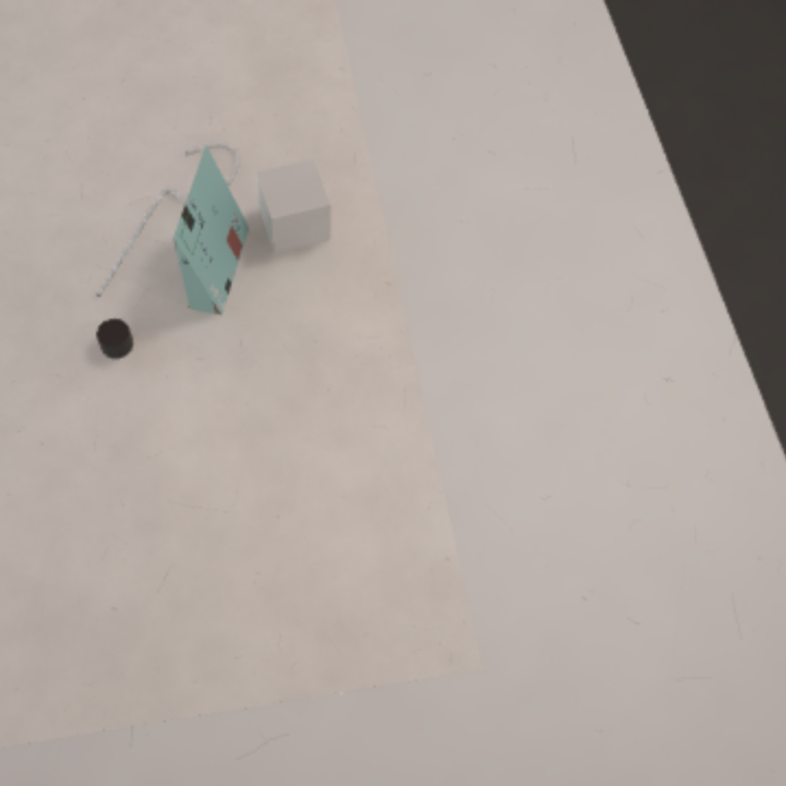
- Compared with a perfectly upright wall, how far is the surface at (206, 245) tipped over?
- 15°.
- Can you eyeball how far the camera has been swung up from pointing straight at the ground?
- 27°.
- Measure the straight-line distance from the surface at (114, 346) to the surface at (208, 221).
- 11 centimeters.
